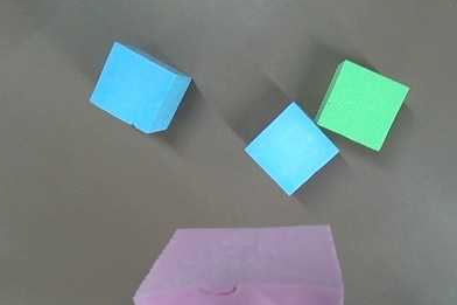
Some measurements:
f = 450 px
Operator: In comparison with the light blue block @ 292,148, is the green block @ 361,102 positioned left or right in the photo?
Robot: Right.
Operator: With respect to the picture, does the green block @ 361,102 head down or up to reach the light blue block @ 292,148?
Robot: Down.
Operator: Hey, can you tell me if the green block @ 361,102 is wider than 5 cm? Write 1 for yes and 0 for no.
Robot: 1
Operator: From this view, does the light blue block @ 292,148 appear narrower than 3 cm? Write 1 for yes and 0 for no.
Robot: 0
